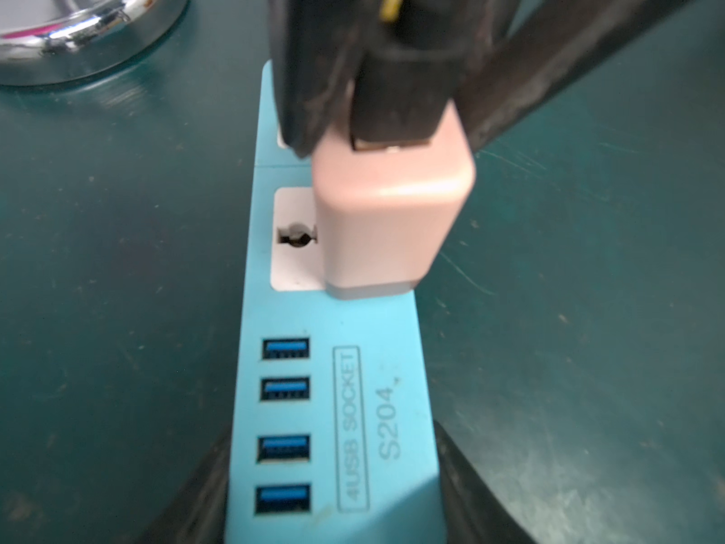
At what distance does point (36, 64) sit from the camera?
0.466 feet

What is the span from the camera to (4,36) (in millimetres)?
135

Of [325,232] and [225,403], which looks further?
[225,403]

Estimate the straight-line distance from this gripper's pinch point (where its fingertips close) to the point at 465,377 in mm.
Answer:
46

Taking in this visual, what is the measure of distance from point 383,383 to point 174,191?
0.383ft

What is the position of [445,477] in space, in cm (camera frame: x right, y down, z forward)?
(2.0, 4.7, 7.8)

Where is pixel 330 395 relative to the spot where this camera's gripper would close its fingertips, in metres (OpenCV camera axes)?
(0.000, -0.021, -0.023)

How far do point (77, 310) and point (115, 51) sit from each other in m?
0.14

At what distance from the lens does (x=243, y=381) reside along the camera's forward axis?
72 mm

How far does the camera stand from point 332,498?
0.07m

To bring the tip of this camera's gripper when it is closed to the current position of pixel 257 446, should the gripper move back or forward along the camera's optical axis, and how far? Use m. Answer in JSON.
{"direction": "back", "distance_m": 0.028}

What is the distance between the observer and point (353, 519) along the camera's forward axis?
0.07m

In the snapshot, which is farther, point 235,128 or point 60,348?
point 235,128

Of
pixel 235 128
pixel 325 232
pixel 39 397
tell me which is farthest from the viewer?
pixel 235 128

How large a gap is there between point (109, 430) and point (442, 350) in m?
0.11

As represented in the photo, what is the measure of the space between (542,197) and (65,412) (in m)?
0.20

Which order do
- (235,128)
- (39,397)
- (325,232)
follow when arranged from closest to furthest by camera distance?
1. (325,232)
2. (39,397)
3. (235,128)

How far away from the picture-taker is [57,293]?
106 millimetres

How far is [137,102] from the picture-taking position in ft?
0.47

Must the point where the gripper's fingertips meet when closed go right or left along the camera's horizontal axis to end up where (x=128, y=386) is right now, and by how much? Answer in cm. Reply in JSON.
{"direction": "left", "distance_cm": 7.1}

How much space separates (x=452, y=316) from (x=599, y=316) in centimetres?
5.4

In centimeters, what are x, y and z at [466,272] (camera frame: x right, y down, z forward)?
(4.0, 0.0, 12.2)

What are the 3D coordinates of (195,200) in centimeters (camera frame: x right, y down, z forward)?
(-7.3, -2.9, 12.5)

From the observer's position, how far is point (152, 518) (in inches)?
3.38

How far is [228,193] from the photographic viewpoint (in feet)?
0.42

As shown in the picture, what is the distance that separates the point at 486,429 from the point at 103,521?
0.12 metres
